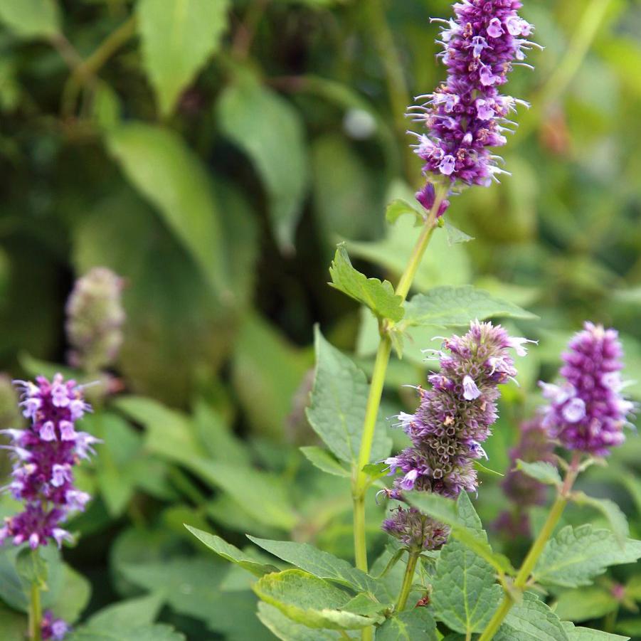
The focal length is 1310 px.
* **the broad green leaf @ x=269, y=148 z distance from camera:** 58.5 centimeters
